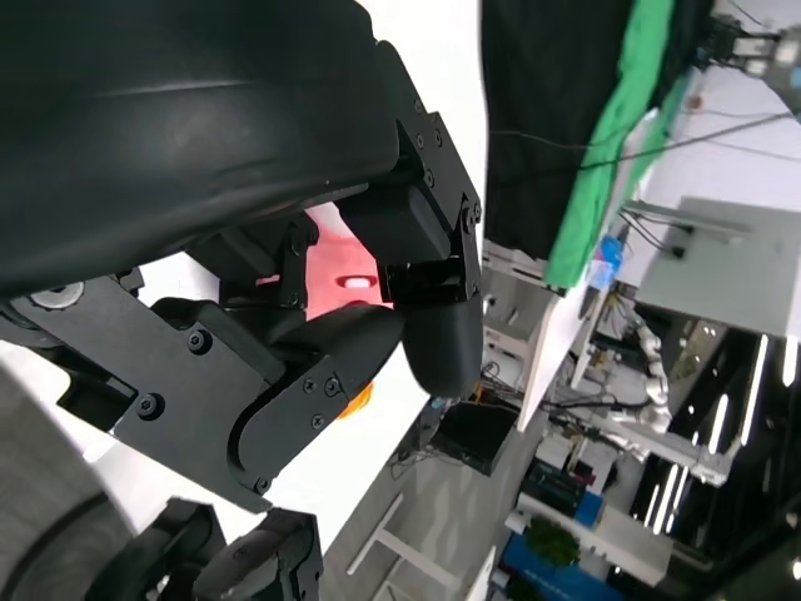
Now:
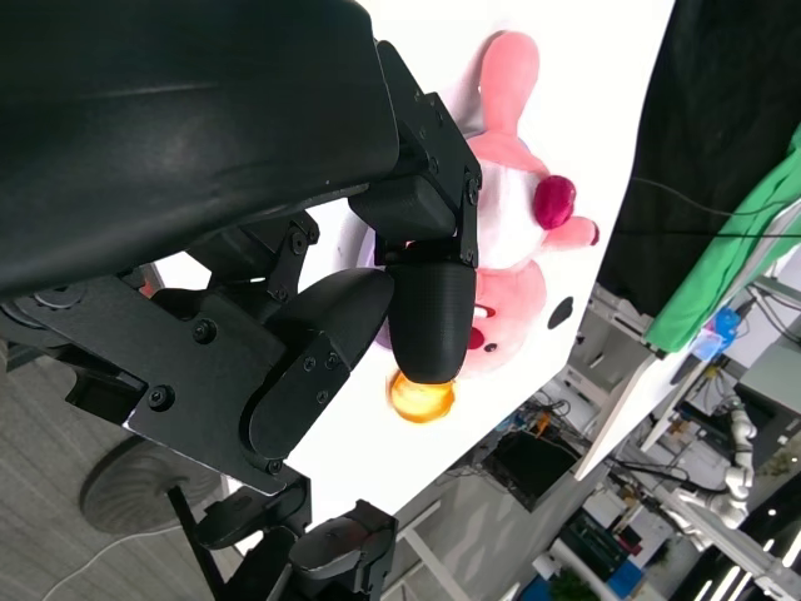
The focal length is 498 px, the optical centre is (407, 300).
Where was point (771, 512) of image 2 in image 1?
[690, 409]
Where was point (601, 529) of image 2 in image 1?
[557, 471]
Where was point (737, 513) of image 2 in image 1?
[663, 418]
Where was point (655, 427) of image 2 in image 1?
[577, 363]
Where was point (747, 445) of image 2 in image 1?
[656, 355]
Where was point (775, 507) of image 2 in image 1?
[692, 403]
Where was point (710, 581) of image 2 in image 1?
[657, 485]
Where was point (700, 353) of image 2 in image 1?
[596, 283]
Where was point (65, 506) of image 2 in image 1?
out of view
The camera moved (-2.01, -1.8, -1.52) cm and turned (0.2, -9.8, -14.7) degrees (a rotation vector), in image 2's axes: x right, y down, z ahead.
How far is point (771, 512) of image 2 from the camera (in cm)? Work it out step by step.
In image 1: (690, 409)
Lens distortion: small
Without the rotation = (690, 409) rotated by (-0.2, 9.8, 14.7) degrees = (772, 512)
Shift in x = 772 − 771 = 1 px, too small to triangulate
Depth by eye ≈ 397.6 cm
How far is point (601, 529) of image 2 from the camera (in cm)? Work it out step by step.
In image 1: (557, 471)
Lens distortion: small
Without the rotation = (557, 471) rotated by (-0.2, 9.8, 14.7) degrees = (602, 529)
Shift in x = 602 − 601 = 1 px, too small to triangulate
Depth by eye ≈ 545.4 cm
